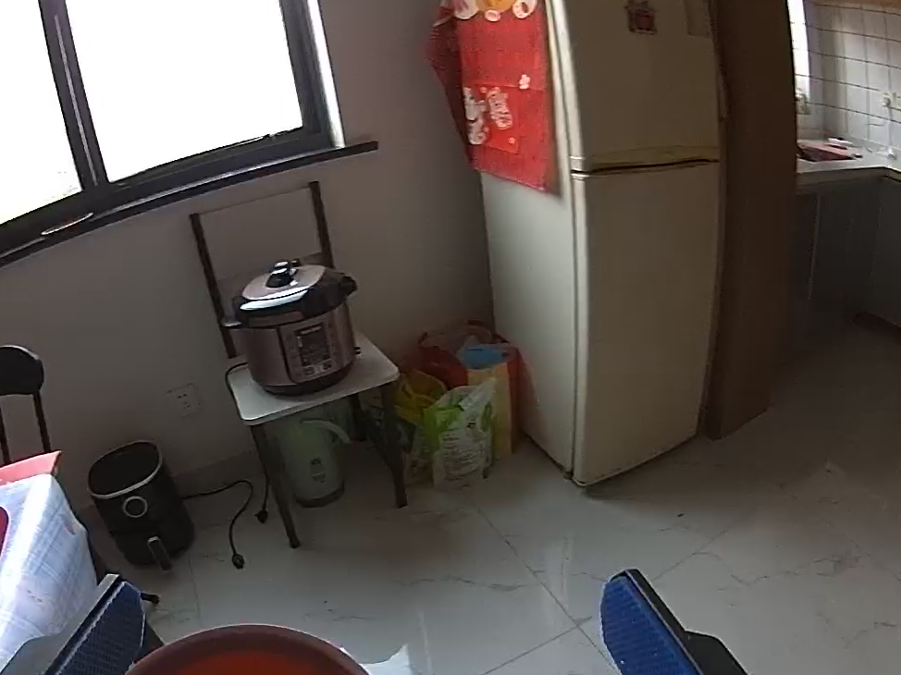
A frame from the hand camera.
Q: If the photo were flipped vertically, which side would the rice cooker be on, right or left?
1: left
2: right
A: 1
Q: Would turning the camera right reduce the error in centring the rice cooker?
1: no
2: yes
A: 1
